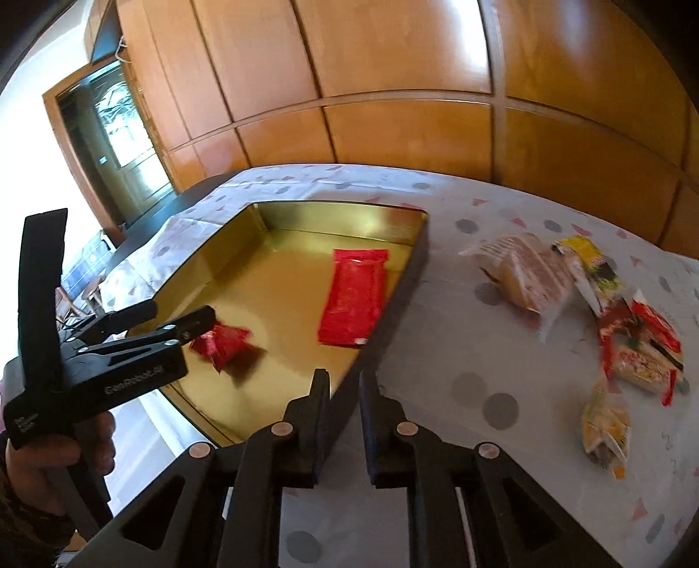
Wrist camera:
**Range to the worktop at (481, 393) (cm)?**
18.0 cm

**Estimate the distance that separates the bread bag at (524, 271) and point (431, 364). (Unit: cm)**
11.3 cm

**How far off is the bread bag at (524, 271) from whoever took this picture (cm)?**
18.8 cm

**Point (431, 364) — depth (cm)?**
20.6 cm

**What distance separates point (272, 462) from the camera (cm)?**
6.2 cm

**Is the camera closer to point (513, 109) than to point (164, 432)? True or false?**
false

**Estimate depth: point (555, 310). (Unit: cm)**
17.2 cm

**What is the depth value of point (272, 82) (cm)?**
49.3 cm

